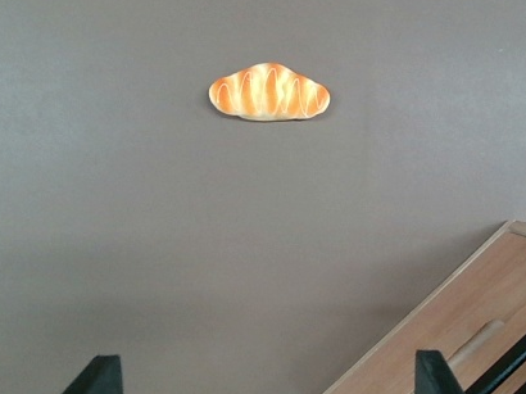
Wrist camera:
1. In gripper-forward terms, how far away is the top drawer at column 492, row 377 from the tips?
Around 5.7in.
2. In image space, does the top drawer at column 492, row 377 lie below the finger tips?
Yes.
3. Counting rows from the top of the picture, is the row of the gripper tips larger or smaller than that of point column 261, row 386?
Smaller.
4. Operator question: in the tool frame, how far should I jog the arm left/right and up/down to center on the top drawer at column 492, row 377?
5.4in to the right; 4.1in down.
